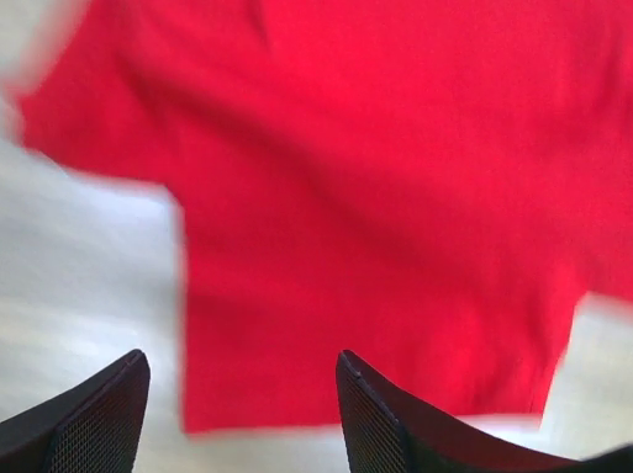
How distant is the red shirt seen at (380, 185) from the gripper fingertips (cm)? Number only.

9.9

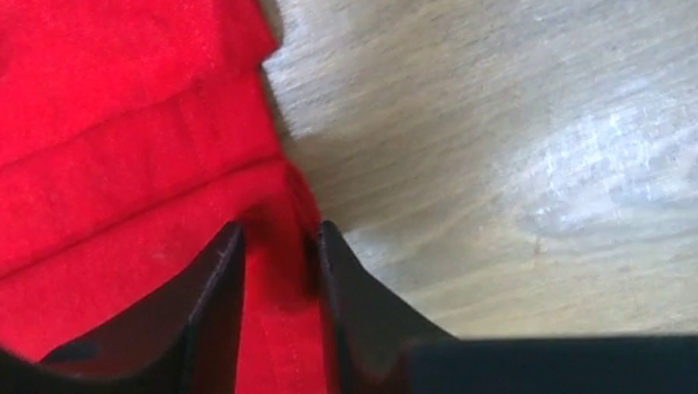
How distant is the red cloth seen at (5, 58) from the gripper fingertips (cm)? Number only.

8.4

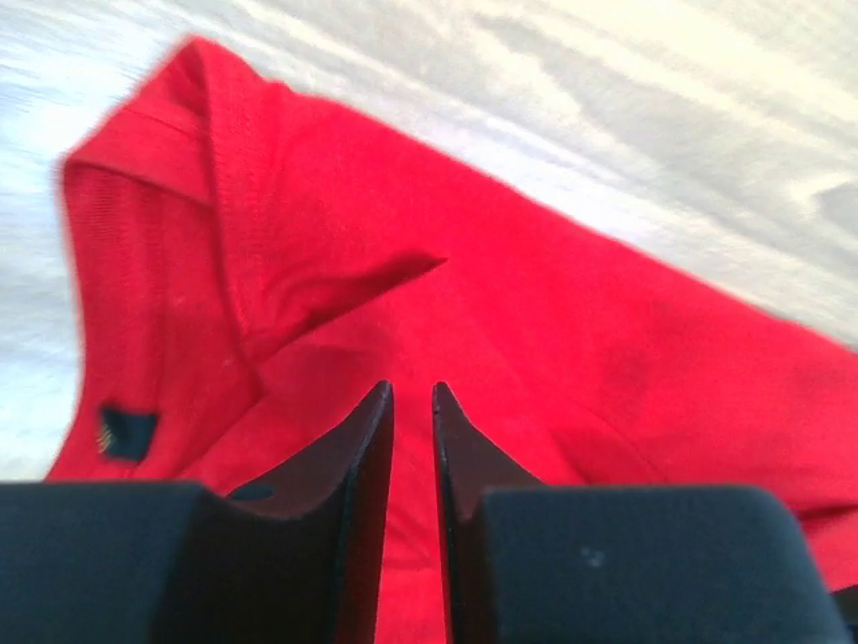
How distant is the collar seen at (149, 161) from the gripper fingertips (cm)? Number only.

10.0

